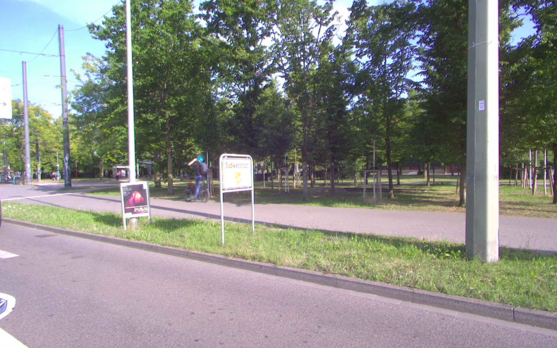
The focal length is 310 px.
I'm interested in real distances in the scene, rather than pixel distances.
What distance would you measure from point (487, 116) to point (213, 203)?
10219 mm

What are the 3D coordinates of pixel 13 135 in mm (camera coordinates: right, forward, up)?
(-35609, 42620, 4941)

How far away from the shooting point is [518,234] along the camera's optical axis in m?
6.11

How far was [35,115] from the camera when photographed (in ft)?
135

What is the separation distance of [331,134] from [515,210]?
28.5 feet

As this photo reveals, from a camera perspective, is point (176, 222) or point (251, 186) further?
point (176, 222)

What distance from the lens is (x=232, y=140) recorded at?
43.9 feet

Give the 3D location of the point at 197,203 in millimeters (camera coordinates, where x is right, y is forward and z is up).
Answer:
(-3404, 13011, -1188)

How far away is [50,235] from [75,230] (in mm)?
689

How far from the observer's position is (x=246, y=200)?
13.7 metres

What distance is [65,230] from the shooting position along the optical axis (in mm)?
8723

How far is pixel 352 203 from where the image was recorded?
1110cm

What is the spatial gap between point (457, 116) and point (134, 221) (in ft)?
32.7

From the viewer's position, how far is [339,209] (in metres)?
10.1

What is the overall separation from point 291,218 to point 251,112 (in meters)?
7.63

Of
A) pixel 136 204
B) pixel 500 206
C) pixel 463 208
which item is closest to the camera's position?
pixel 500 206

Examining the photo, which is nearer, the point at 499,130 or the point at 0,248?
the point at 499,130

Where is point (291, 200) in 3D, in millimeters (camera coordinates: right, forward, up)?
(588, 13330, -1107)

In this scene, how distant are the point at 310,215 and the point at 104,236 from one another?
5416mm

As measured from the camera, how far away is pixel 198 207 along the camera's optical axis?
11637 mm

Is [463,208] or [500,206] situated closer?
[500,206]

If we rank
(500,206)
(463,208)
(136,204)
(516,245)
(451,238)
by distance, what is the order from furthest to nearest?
(463,208) → (136,204) → (451,238) → (516,245) → (500,206)

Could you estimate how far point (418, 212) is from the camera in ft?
29.6
